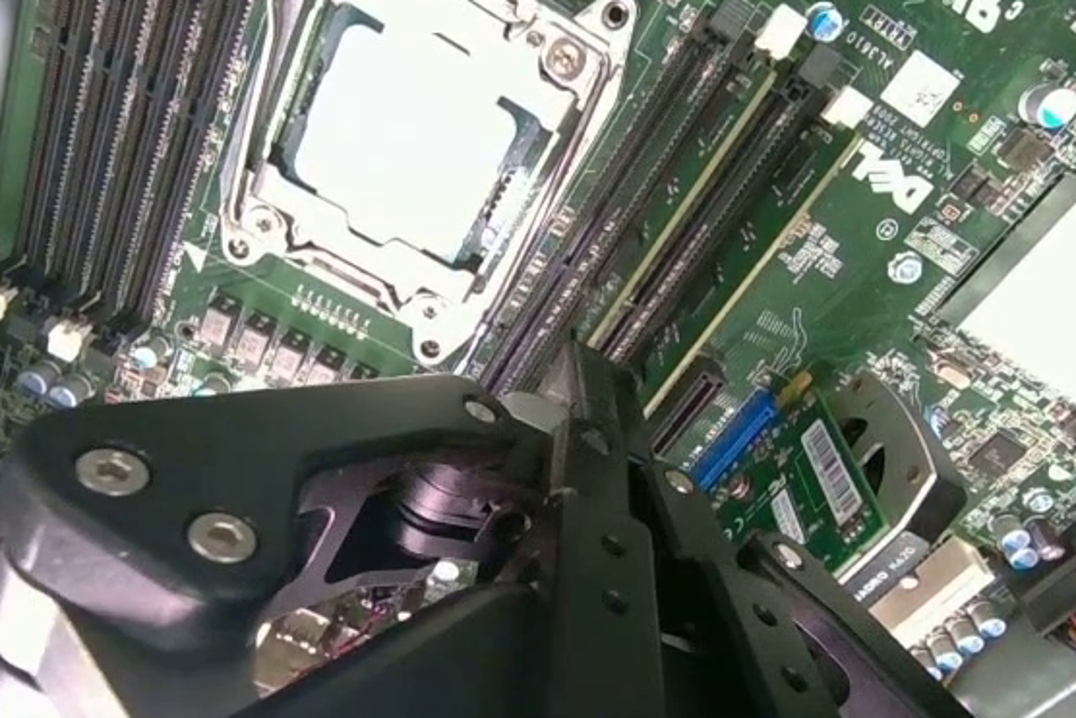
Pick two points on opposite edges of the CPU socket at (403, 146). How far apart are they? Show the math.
Real size ≈ 7.7 cm
Edges: (245, 105), (565, 188)
Size in the image = √((565 − 245)² + (188 − 105)²) = 331 px
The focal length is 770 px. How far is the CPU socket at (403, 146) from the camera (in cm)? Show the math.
Distance from the camera = focal length × real size / size in the image = 770 × 7.7 / 331 = 17.9 cm
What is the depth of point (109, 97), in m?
0.180
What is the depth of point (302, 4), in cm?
16.5
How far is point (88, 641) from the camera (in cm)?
6.6
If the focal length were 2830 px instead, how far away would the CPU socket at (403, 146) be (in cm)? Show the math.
Distance from the camera = focal length × real size / size in the image = 2830 × 7.7 / 331 = 65.8 cm
